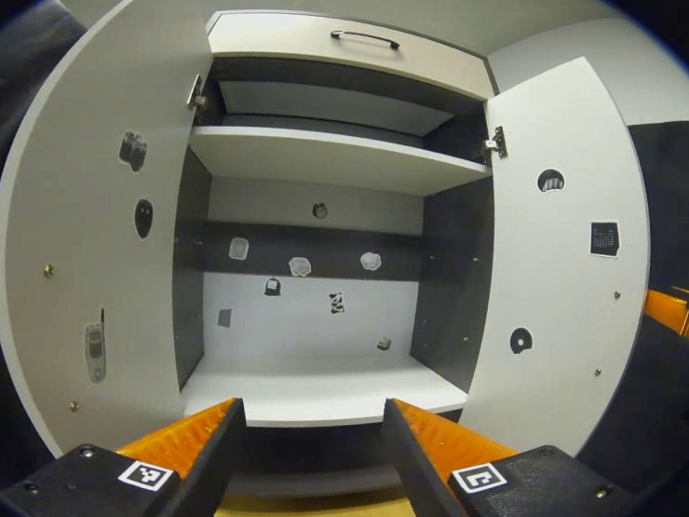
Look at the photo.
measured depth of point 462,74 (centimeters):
41.2
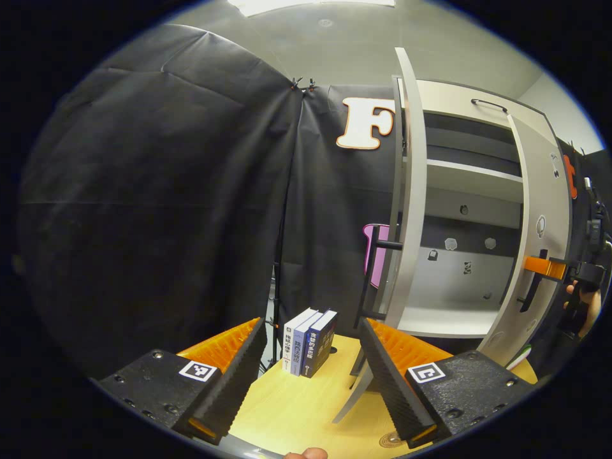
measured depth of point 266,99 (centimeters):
57.4
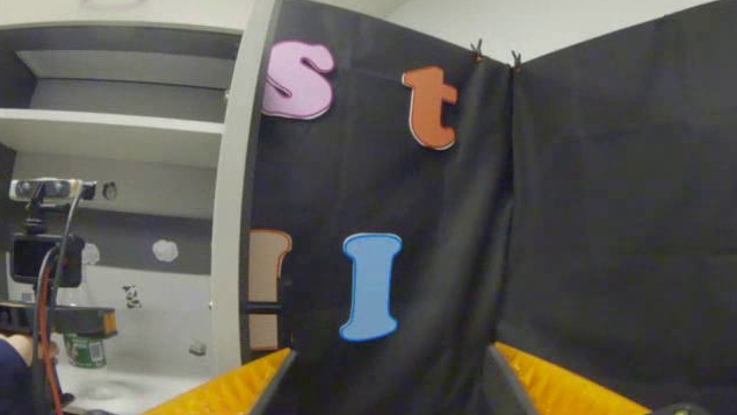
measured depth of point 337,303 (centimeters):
84.9
